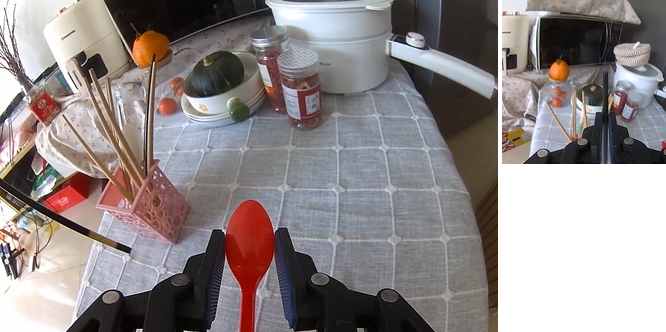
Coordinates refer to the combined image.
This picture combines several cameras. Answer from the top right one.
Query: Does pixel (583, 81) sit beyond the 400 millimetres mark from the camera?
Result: Yep
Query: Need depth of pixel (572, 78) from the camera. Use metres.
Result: 0.747
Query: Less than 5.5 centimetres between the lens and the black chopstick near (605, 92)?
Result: Nope
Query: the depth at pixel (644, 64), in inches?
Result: 20.9
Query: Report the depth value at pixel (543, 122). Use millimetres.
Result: 474
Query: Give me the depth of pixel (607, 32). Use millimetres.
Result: 636
